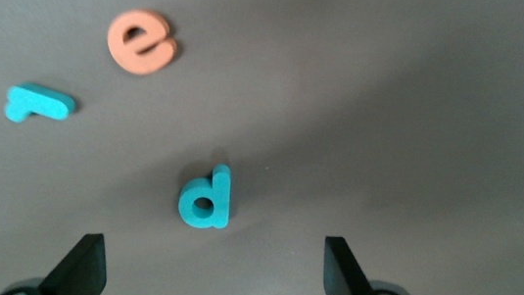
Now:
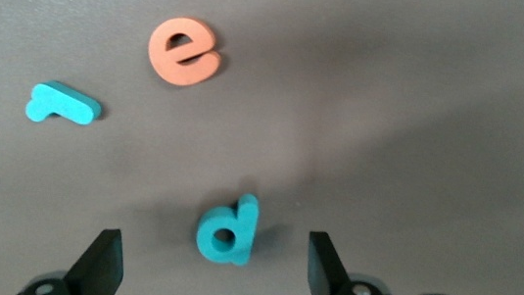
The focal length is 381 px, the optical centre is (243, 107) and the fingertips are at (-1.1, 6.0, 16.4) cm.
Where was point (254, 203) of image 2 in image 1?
[226, 172]
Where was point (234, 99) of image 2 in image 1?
[194, 80]
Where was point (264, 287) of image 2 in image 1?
[247, 245]
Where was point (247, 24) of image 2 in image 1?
[195, 9]
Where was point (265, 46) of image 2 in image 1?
[216, 28]
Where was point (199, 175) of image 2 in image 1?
[173, 152]
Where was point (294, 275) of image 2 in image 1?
[272, 232]
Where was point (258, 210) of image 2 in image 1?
[230, 177]
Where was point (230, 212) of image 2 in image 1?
[206, 182]
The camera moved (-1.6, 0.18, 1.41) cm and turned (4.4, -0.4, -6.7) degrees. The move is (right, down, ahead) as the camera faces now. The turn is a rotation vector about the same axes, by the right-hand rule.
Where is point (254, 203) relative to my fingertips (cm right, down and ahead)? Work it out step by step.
In image 1: (226, 172)
Lens distortion: small
Without the rotation = (226, 172) rotated by (-4.4, 0.4, 6.7) degrees = (219, 200)
Disparity in x = 219 - 254 = -35 px
Pixels from centre = 219 - 243 = -24 px
Depth = (focal length · move right - pixels from centre · move ahead) / disparity = (381 · (-1.6) - (-24) · 1.41) / (-35) = (-609.6 - (-33.84)) / (-35) = -575.76 / (-35) = 16.5 cm
Right of the camera = (x - centre x) · depth / focal length = (254 - 243) · 16.5 / 381 = 0.5 cm
Down from the camera = (y - centre y) · depth / focal length = (203 - 107) · 16.5 / 381 = 4.2 cm
Offset = (right, down, depth) - fingertips = (0.5, 4.2, 16.5) - (-1.1, 6.0, 16.4) = (1.6, -1.8, 0.1) cm
Would the fingertips close on that exact spot? maybe
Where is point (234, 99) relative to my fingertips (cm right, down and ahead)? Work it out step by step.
In image 1: (194, 80)
Lens distortion: small
Without the rotation = (194, 80) rotated by (-4.4, 0.4, 6.7) degrees = (199, 104)
Disparity in x = 199 - 234 = -35 px
Pixels from centre = 199 - 243 = -44 px
Depth = (focal length · move right - pixels from centre · move ahead) / disparity = (381 · (-1.6) - (-44) · 1.41) / (-35) = (-609.6 - (-62.04)) / (-35) = -547.56 / (-35) = 15.6 cm
Right of the camera = (x - centre x) · depth / focal length = (234 - 243) · 15.6 / 381 = -0.4 cm
Down from the camera = (y - centre y) · depth / focal length = (99 - 107) · 15.6 / 381 = -0.3 cm
Offset = (right, down, depth) - fingertips = (-0.4, -0.3, 15.6) - (-1.1, 6.0, 16.4) = (0.7, -6.3, -0.8) cm
Would the fingertips close on that exact spot? no
